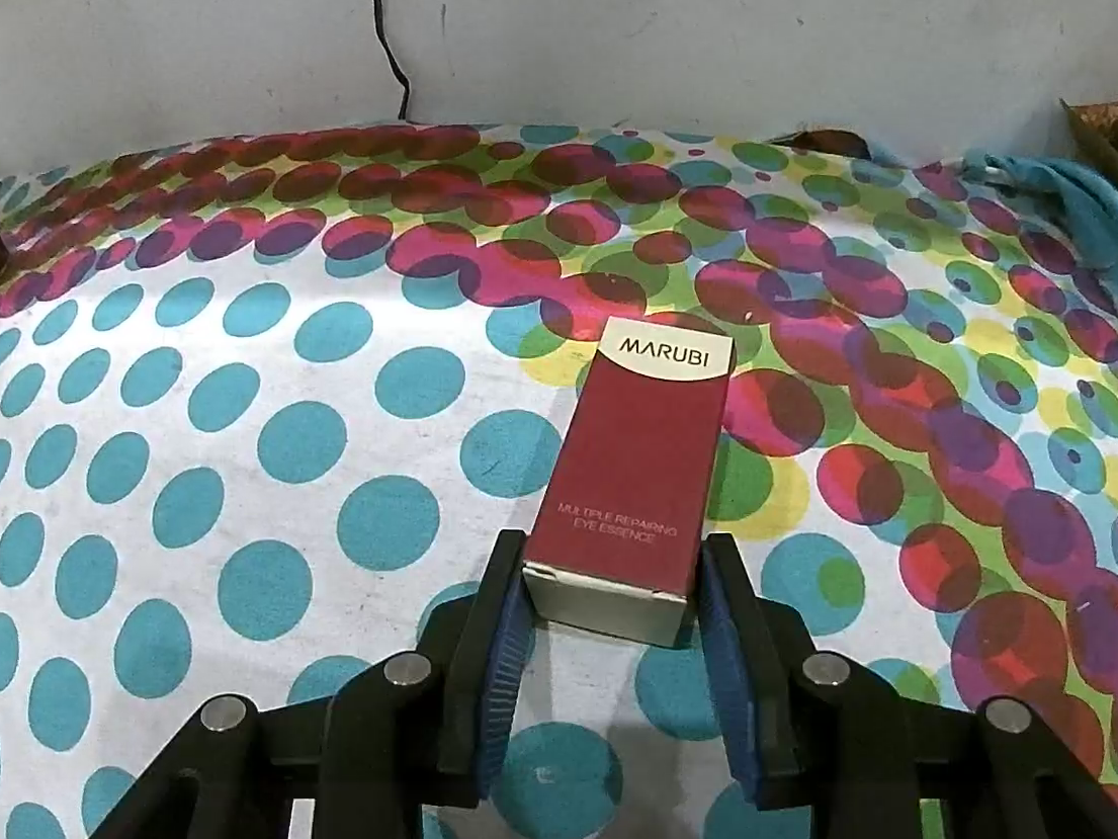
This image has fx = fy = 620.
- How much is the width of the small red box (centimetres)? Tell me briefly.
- The small red box has a width of 2.8 cm.
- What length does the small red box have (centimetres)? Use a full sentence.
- Tip to tip, the small red box measures about 6.5 cm.
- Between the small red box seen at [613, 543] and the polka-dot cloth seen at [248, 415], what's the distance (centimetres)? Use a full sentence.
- Measured point to point, the small red box seen at [613, 543] and the polka-dot cloth seen at [248, 415] are 11.3 cm apart.
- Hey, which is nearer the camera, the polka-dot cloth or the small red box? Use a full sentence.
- Of the polka-dot cloth and the small red box, the one in front from the camera's view is the small red box.
